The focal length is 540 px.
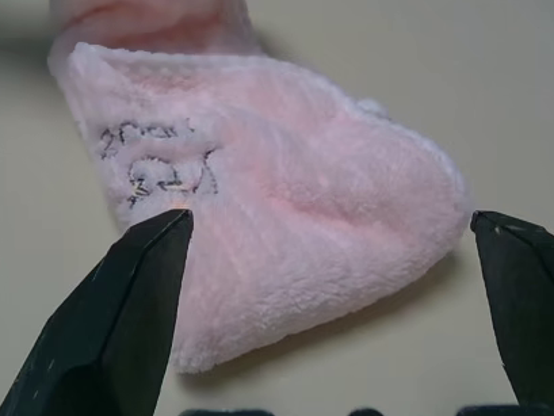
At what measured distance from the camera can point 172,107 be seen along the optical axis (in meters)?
0.23

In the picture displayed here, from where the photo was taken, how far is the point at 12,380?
0.16 m

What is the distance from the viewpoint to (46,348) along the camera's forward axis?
0.08 metres

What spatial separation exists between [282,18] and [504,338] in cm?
30.0

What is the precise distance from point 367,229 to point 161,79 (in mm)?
118

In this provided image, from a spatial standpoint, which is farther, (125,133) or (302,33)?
(302,33)

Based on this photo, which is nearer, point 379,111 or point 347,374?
point 347,374

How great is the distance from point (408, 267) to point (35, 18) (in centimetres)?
25.2

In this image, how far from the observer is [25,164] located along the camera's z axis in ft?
0.72

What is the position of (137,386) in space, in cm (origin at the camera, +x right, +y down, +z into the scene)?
(-2.4, 3.0, 9.1)

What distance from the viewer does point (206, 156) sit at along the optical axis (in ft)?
0.71

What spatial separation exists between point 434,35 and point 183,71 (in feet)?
0.72

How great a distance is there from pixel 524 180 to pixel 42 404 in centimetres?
26.3

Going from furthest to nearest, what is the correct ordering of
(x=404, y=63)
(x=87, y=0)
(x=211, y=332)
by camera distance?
(x=404, y=63) → (x=87, y=0) → (x=211, y=332)

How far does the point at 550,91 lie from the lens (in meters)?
0.35

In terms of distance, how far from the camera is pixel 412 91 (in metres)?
0.32

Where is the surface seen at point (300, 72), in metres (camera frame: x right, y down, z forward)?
(0.012, -0.067, 0.262)

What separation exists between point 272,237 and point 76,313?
109 mm

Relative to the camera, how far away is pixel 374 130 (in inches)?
9.06

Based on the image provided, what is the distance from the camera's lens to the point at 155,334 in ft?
0.33

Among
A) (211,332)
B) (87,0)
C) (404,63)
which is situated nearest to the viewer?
(211,332)

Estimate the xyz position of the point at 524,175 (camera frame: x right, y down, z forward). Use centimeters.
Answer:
(13.1, -1.7, 27.9)

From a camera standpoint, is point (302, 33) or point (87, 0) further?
point (302, 33)
